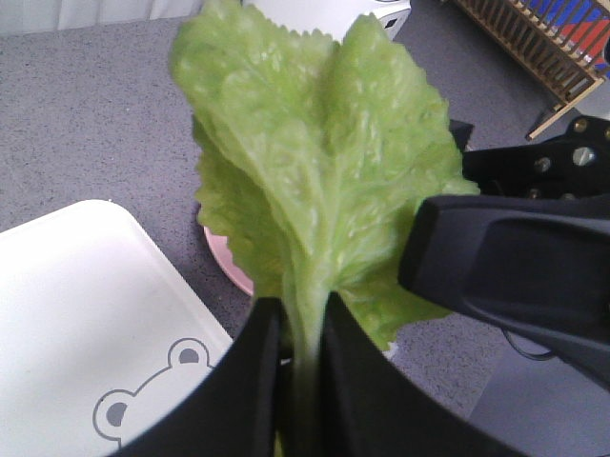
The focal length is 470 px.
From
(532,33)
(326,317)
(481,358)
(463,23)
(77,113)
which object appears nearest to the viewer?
(326,317)

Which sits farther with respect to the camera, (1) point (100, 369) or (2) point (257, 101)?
(1) point (100, 369)

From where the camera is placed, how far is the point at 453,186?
0.443 ft

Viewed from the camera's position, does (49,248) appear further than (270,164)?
Yes

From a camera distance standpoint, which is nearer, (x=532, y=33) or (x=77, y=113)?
(x=77, y=113)

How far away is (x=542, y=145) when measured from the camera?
0.186 metres

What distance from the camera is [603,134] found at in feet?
0.555

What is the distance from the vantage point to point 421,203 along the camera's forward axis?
0.393 ft

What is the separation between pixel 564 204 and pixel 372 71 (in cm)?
5.9

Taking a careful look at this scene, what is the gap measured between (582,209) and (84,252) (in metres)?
0.395

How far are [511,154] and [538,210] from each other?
93mm

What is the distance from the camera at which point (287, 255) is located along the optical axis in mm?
111

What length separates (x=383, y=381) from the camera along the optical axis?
0.254 feet

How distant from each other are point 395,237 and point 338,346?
42 millimetres

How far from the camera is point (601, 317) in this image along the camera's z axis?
4.97 inches

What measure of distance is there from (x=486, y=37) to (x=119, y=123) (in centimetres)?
103.3

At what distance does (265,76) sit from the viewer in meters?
0.123

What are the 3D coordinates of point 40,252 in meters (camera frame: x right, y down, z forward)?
(-0.213, 0.037, 0.398)

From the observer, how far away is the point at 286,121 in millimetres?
114

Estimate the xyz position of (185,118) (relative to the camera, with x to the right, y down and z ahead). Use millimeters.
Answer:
(-134, -110, 579)

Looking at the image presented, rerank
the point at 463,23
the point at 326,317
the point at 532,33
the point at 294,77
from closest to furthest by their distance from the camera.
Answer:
1. the point at 326,317
2. the point at 294,77
3. the point at 532,33
4. the point at 463,23

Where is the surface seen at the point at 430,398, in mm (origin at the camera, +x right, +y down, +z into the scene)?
(21, 30, 73)

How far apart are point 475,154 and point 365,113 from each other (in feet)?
0.321
